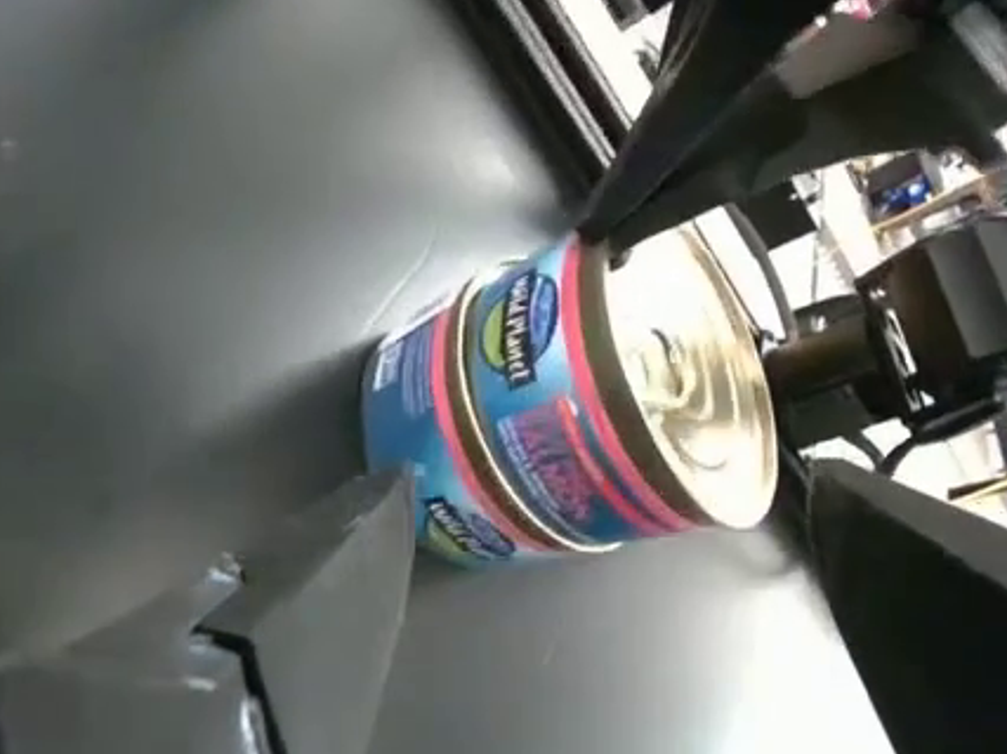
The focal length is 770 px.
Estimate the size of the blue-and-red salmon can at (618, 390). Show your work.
True span ≈ 6.8 cm
Opposite edges: (600, 247), (638, 536)
Span in pixels = √((638 - 600)² + (536 - 247)²) = 291 px
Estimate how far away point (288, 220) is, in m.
0.22
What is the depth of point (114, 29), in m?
0.20
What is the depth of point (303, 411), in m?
0.20
